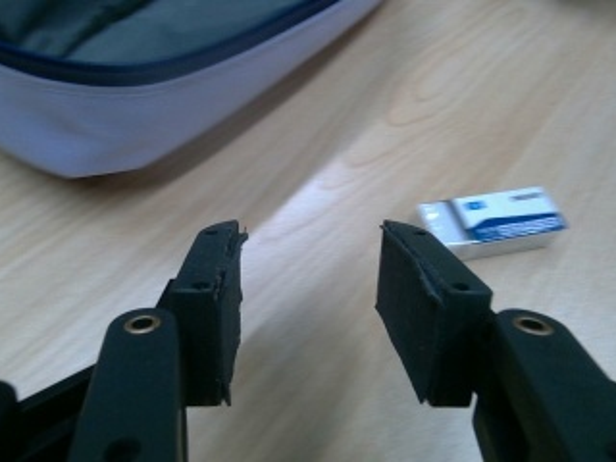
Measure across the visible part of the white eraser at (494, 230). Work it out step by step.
True size ≈ 2.0 cm
Edge pixels: (488, 194), (498, 253)
Apparent size = √((498 - 488)² + (253 - 194)²) = 60 px
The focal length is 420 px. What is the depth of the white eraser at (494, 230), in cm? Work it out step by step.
Depth = focal length × true size / apparent size = 420 × 2.0 / 60 = 14.0 cm
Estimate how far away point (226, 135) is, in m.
0.165
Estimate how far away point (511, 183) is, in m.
0.154
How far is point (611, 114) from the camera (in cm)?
17.6
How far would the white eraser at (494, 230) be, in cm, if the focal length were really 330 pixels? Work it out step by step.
Depth = focal length × true size / apparent size = 330 × 2.0 / 60 = 11.0 cm
